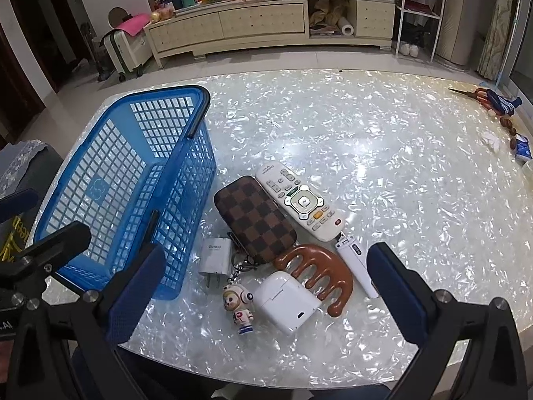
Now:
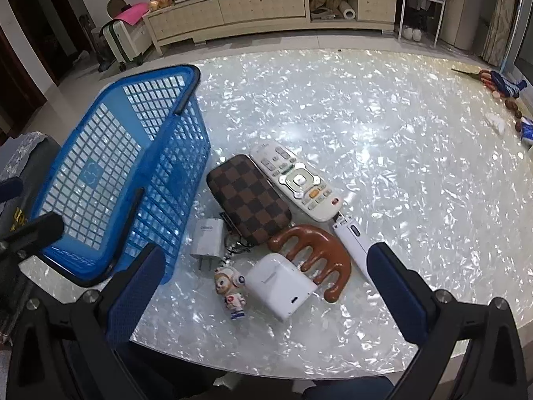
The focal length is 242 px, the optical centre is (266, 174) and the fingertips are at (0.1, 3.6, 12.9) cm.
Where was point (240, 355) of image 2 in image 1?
[247, 368]
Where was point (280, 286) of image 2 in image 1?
[286, 302]
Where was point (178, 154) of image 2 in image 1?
[188, 175]
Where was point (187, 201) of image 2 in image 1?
[195, 220]
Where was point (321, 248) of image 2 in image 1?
[324, 266]
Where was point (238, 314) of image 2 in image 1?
[246, 329]
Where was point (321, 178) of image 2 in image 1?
[324, 199]
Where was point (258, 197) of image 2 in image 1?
[264, 218]
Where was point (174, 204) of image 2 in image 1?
[183, 223]
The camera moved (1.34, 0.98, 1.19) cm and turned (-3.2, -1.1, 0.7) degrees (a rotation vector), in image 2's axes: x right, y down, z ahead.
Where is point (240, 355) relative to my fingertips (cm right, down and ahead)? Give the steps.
Match in image 1: (247, 368)
Lens distortion: too large to triangulate
Estimated depth: about 20.0 cm
Right of the camera: about -2.8 cm
Down from the camera: about 19.0 cm
Offset = (right, down, depth) - fingertips = (-2.8, 19.0, 20.0) - (0.1, 3.6, 12.9) = (-2.9, 15.4, 7.1) cm
Between the fingers? no
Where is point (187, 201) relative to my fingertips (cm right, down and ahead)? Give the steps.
Match in image 1: (195, 220)
Lens distortion: small
With the camera's turn undone = (195, 220) rotated by (3.2, 1.1, -0.7) degrees = (201, 207)
Parallax in x = 201 - 187 = 14 px
Pixels from centre = 201 - 266 = -65 px
Depth = (focal length * move right - pixels from centre * move ahead) / parallax = (242 * 1.34 - (-65) * 1.19) / 14 = (324.28 - (-77.35)) / 14 = 401.63 / 14 = 28.7 cm
Right of the camera: about -9.8 cm
Down from the camera: about 3.4 cm
Offset = (right, down, depth) - fingertips = (-9.8, 3.4, 28.7) - (0.1, 3.6, 12.9) = (-9.9, -0.2, 15.8) cm
Between the fingers? no
